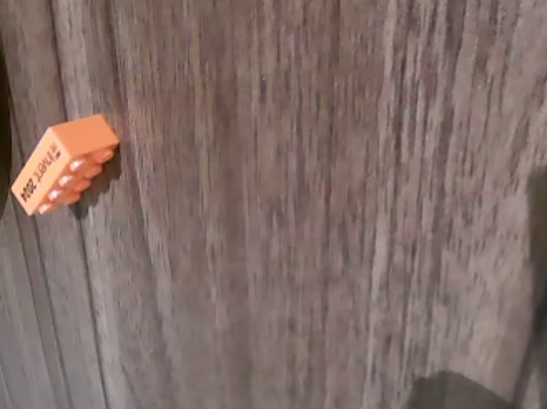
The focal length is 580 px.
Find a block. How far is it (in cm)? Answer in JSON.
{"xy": [72, 152], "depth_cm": 15.9}
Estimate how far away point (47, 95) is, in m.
0.186
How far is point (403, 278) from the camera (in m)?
0.129
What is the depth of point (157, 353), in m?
0.198
